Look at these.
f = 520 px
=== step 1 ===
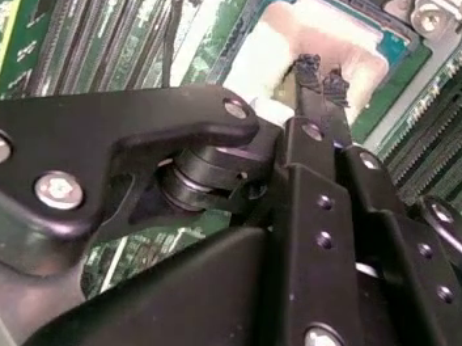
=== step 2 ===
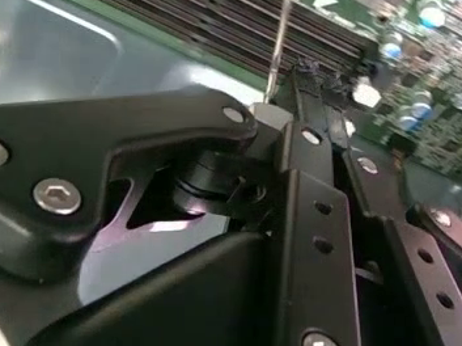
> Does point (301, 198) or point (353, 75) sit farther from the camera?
point (353, 75)
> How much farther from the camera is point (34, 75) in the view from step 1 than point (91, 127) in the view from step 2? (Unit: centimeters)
8.0 centimeters
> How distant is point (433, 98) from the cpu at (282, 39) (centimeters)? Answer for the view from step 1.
5.7 centimeters
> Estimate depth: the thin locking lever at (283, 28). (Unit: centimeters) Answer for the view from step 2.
20.1 centimeters
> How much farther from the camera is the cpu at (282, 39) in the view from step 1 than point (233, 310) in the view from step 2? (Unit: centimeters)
7.8 centimeters
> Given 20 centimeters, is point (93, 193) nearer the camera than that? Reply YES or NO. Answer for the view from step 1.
YES
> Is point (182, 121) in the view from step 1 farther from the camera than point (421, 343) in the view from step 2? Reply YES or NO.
YES
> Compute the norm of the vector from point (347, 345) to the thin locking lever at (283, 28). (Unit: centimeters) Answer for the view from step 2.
15.7 centimeters
